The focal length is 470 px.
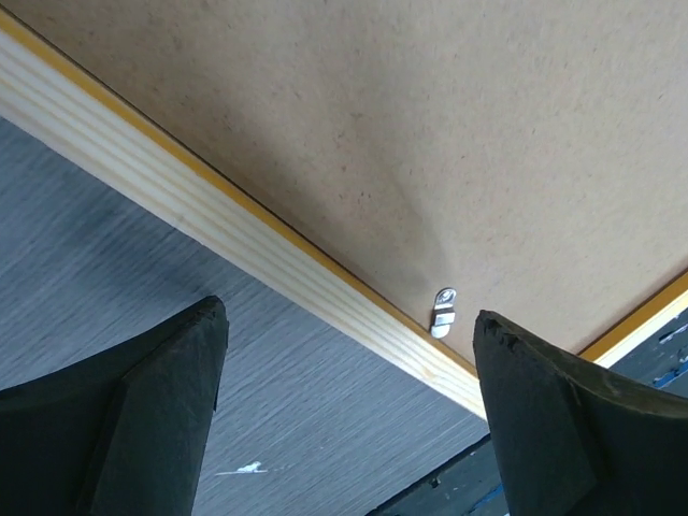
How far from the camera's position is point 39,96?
10.8 centimetres

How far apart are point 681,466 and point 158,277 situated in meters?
0.14

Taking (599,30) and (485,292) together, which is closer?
(599,30)

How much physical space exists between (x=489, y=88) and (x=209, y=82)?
0.08m

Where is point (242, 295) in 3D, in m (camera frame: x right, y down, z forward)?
(-0.034, 0.012, 0.158)

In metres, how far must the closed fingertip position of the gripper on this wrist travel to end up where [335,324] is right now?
0.03

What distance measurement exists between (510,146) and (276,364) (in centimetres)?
11.7

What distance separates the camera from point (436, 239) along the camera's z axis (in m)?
0.17

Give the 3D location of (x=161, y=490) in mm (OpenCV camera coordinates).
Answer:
(-39, 50, 101)

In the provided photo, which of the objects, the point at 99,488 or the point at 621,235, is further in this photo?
the point at 621,235

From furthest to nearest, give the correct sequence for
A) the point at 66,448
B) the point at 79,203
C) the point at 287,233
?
the point at 287,233 → the point at 79,203 → the point at 66,448

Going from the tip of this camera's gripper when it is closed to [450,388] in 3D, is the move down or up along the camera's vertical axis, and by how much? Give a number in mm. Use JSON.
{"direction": "down", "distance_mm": 44}

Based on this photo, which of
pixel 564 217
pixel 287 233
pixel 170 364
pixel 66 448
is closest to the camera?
pixel 66 448

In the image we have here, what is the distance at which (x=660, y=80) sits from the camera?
0.16 m

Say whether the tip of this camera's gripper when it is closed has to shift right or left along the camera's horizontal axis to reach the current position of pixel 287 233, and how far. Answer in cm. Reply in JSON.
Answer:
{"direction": "left", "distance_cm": 2.1}

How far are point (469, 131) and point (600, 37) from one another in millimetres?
50

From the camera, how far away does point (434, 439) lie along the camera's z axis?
0.25 meters

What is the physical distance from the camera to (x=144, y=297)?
148mm

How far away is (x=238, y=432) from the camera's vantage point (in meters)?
0.20

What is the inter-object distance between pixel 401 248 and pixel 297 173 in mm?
49

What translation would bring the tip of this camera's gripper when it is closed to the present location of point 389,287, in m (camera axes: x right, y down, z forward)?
(0.015, -0.007, 0.027)

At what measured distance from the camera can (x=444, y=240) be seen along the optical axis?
170 mm

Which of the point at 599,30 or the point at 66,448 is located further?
the point at 599,30

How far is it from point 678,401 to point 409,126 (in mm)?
98

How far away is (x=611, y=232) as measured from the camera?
19.4 cm

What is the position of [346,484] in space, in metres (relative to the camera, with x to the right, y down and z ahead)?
(0.002, 0.121, 0.248)

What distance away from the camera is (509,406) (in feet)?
0.37
